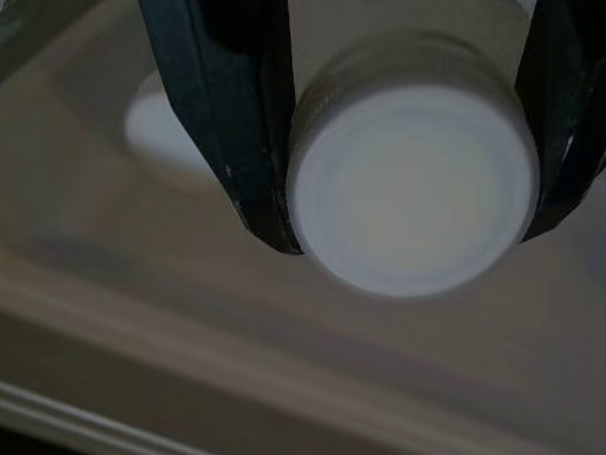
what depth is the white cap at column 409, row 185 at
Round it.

8 cm

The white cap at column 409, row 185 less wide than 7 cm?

yes

